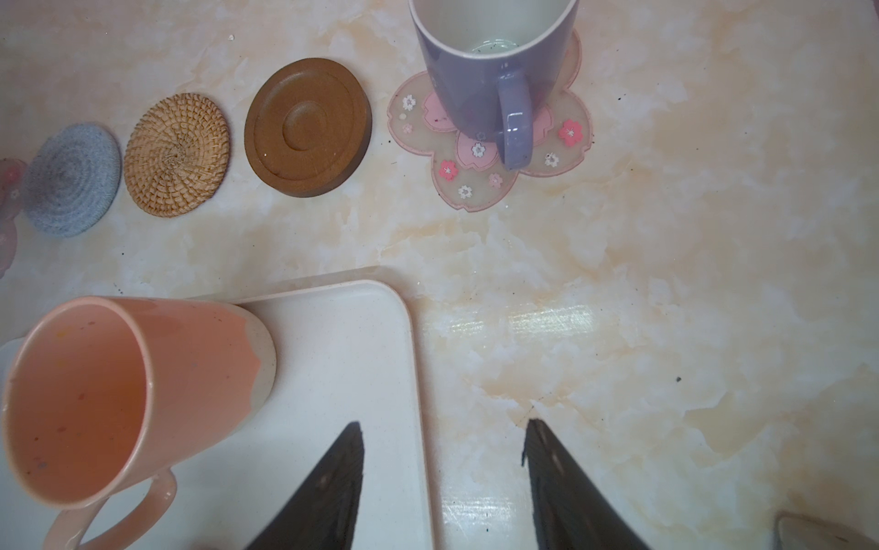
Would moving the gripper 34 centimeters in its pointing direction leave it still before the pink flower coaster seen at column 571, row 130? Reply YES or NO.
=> NO
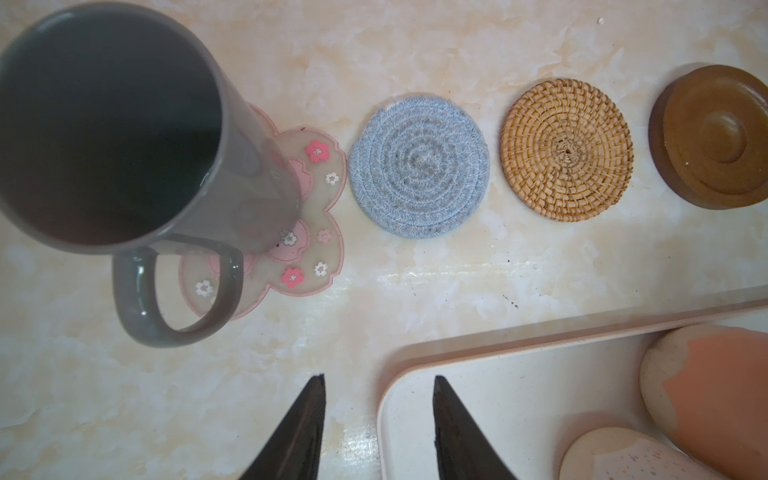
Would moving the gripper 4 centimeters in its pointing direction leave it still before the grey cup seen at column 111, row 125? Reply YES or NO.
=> YES
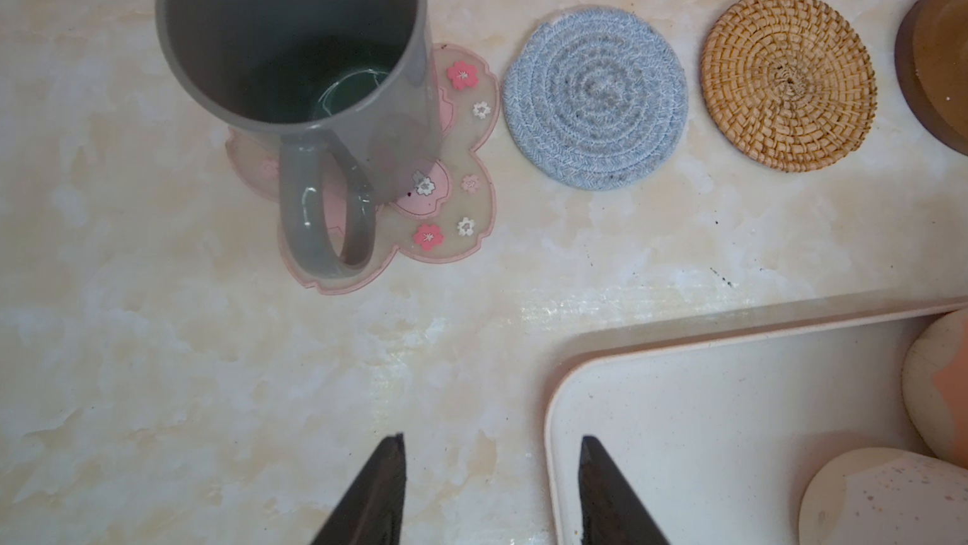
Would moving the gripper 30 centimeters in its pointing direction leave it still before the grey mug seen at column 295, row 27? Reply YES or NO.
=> NO
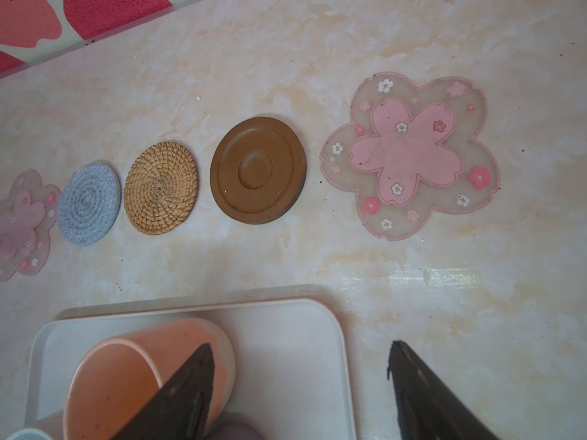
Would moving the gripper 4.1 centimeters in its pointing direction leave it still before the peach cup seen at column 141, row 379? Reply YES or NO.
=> YES
